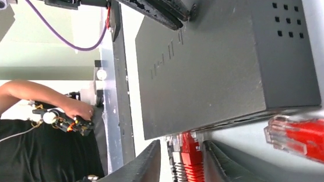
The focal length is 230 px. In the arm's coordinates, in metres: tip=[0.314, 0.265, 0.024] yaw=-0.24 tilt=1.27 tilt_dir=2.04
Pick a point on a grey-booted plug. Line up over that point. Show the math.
Grey-booted plug: pixel (180, 163)
Where the gripper would land: (185, 145)
Error right in the image: about -0.007 m
Error up in the image: about -0.014 m
Image right, in the arm's axes = (cos(yaw), sin(yaw)) = (cos(-0.24), sin(-0.24)) = (0.971, -0.238)
Image up, in the arm's axes = (-sin(yaw), cos(yaw)) = (0.238, 0.971)
Move = error right * image right + error up * image up = -0.007 * (0.971, -0.238) + (-0.014) * (0.238, 0.971) = (-0.010, -0.012) m
Target = tip + move = (0.314, 0.265) + (-0.010, -0.012) = (0.304, 0.253) m
Length of the move = sqrt((-0.010)^2 + (-0.012)^2) = 0.016 m
Lined up before moving (within 0.02 m)? 0.016 < 0.02, so yes
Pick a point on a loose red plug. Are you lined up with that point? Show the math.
Loose red plug: pixel (315, 138)
Where the gripper would land: (185, 145)
Error right in the image: about 0.085 m
Error up in the image: about 0.016 m
Image right, in the arm's axes = (cos(yaw), sin(yaw)) = (cos(-0.24), sin(-0.24)) = (0.971, -0.238)
Image up, in the arm's axes = (-sin(yaw), cos(yaw)) = (0.238, 0.971)
Move = error right * image right + error up * image up = 0.085 * (0.971, -0.238) + 0.016 * (0.238, 0.971) = (0.086, -0.005) m
Target = tip + move = (0.314, 0.265) + (0.086, -0.005) = (0.400, 0.260) m
Length of the move = sqrt(0.086^2 + (-0.005)^2) = 0.086 m
Lined up (within 0.02 m)? 0.086 >= 0.02, so no
